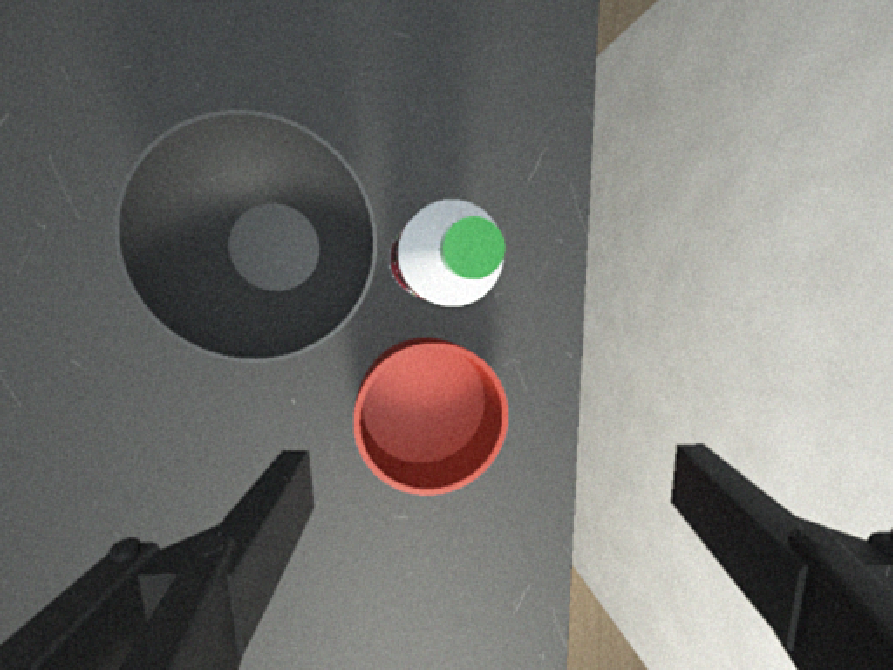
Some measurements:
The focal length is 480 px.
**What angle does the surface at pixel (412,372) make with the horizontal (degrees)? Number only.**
0

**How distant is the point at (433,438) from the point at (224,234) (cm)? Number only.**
23.5

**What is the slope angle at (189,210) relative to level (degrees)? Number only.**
56

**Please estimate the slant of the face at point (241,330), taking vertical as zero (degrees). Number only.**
27

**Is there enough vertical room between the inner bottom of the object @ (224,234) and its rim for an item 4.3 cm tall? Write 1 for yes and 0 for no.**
1

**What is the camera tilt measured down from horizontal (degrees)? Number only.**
78

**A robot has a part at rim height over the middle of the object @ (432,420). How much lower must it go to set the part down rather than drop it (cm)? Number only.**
4.8

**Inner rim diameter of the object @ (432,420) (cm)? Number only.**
10.9

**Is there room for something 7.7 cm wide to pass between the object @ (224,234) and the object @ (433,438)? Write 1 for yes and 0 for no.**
0

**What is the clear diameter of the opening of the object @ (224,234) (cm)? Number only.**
14.9

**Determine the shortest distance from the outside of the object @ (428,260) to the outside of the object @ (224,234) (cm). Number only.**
1.2

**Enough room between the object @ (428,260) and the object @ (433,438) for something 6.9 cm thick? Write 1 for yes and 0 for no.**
0

